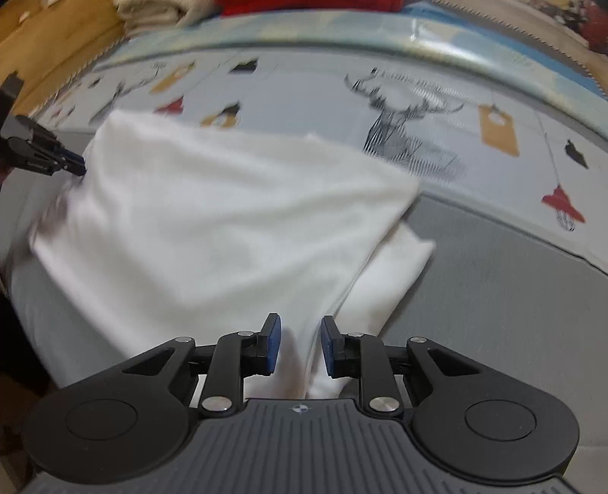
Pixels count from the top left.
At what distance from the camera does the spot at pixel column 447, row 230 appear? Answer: Approx. 9in.
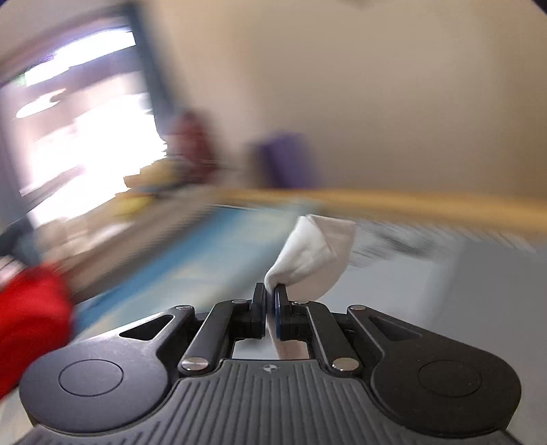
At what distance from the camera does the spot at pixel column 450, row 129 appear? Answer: Approx. 25in.
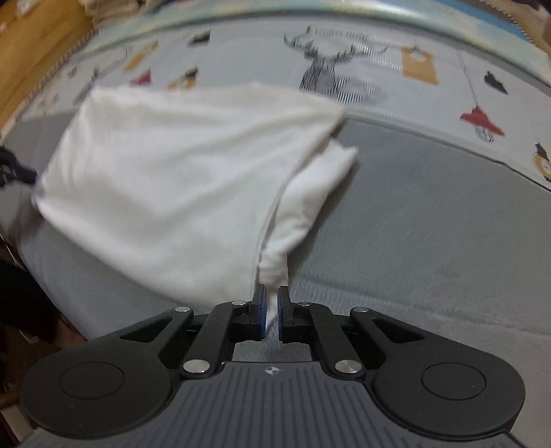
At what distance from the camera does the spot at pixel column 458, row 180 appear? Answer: Approx. 9in.
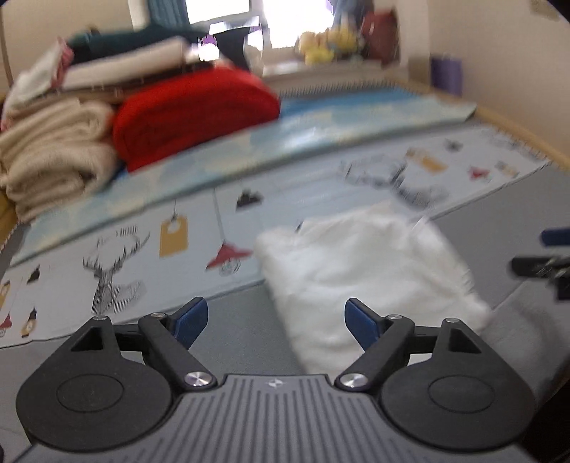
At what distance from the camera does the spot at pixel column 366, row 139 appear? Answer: Approx. 28in.
